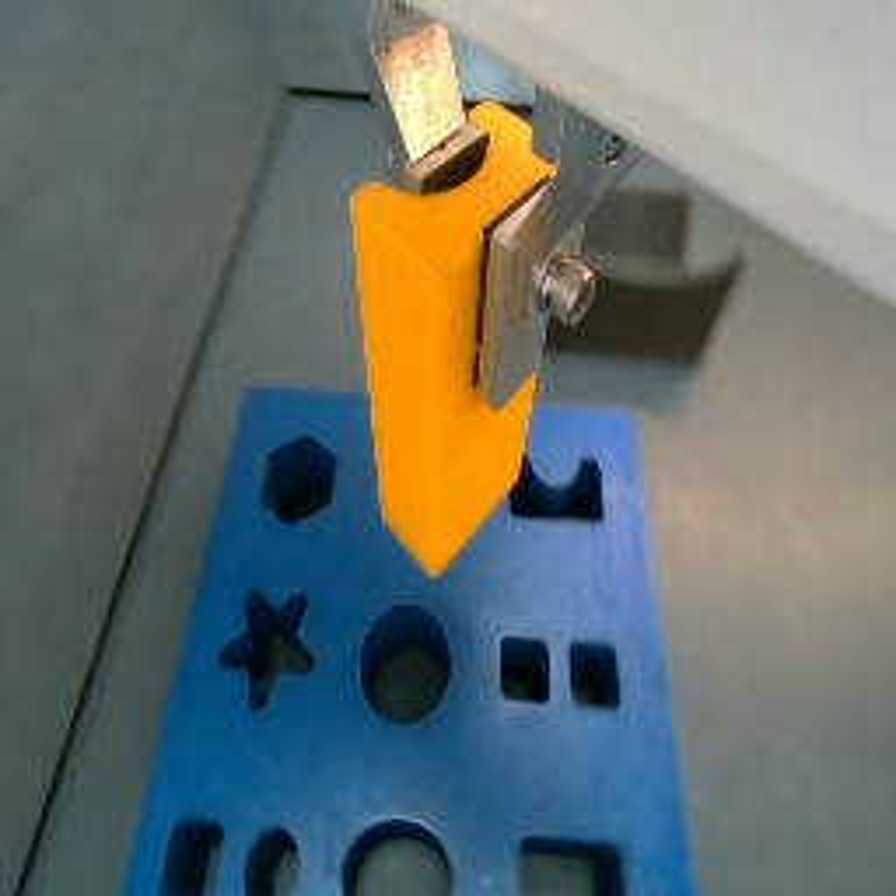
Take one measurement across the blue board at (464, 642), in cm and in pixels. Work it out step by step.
Real span: about 22.7 cm
Edge pixels: (187, 642), (659, 642)
Apparent span = 659 - 187 = 472 px
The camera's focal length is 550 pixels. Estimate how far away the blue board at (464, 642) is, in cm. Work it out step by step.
Distance from the camera = focal length * real span / apparent span = 550 * 22.7 / 472 = 26.5 cm
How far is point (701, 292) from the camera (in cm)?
35.6
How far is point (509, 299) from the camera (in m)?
0.121
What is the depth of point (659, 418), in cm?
38.0
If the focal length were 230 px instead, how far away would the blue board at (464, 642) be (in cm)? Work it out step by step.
Distance from the camera = focal length * real span / apparent span = 230 * 22.7 / 472 = 11.1 cm
